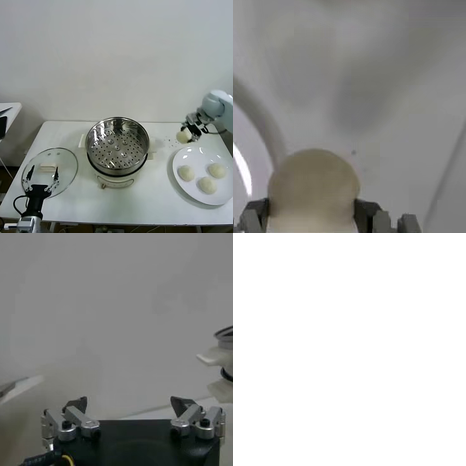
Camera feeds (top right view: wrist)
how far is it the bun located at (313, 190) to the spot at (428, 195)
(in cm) About 27.7cm, straight-line.
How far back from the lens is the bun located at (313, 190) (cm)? About 21.5cm from the camera.
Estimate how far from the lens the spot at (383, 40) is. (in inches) It's about 16.4in away.
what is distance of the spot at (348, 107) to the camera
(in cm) 39.7cm or so.
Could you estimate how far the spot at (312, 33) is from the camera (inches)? The camera is 14.9in from the spot at (312, 33).
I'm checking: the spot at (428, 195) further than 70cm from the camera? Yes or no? no
